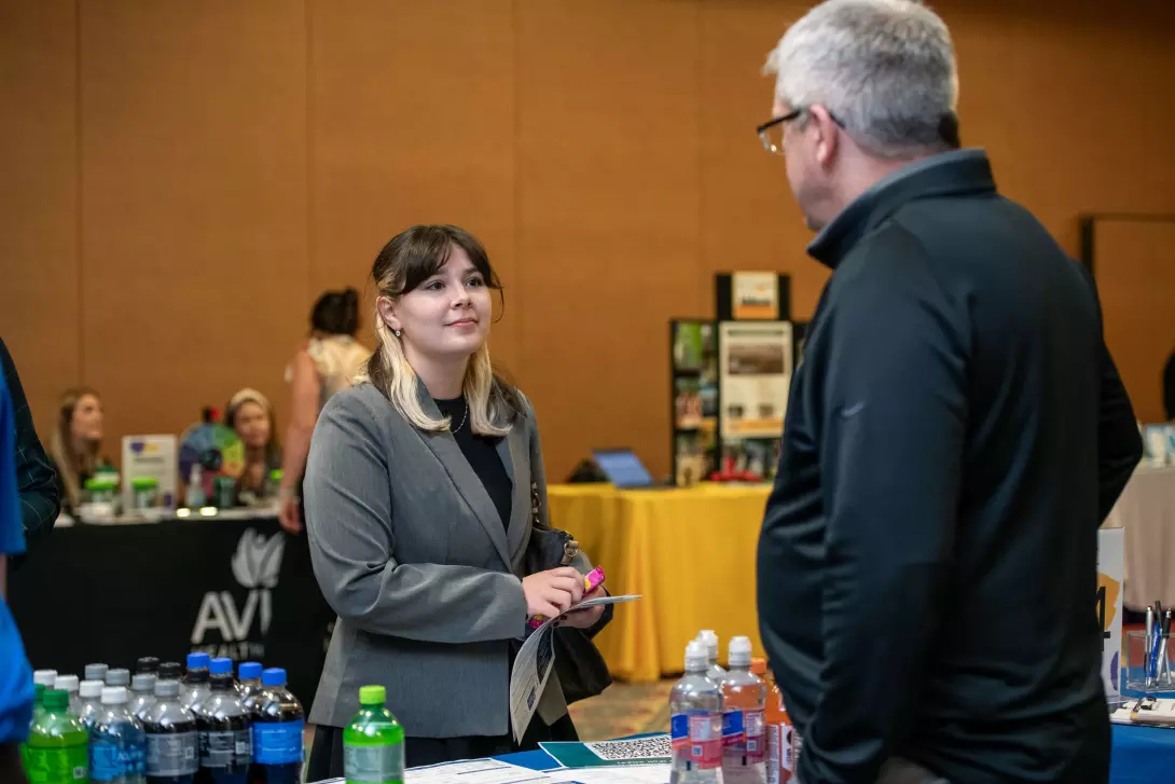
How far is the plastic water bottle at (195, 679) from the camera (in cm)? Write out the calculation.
Endpoints: (205, 652), (195, 714)
Actual size ≈ 9.6 cm
Size in pixels = √((205 − 195)² + (714 − 652)²) = 63 px
Focal length ≈ 3010 px
Depth = focal length × actual size ÷ size in pixels = 3010 × 9.6 ÷ 63 = 458.7 cm
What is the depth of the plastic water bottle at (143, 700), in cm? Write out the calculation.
Endpoints: (145, 673), (140, 721)
Actual size ≈ 7.3 cm
Size in pixels = √((145 − 140)² + (721 − 673)²) = 48 px
Depth = focal length × actual size ÷ size in pixels = 3010 × 7.3 ÷ 48 = 457.8 cm
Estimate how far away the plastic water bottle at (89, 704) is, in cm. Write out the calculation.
Endpoints: (92, 679), (87, 728)
Actual size ≈ 7.3 cm
Size in pixels = √((92 − 87)² + (728 − 679)²) = 49 px
Depth = focal length × actual size ÷ size in pixels = 3010 × 7.3 ÷ 49 = 448.4 cm
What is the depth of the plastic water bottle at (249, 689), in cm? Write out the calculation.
Endpoints: (250, 661), (248, 711)
Actual size ≈ 7.6 cm
Size in pixels = √((250 − 248)² + (711 − 661)²) = 50 px
Depth = focal length × actual size ÷ size in pixels = 3010 × 7.6 ÷ 50 = 457.5 cm
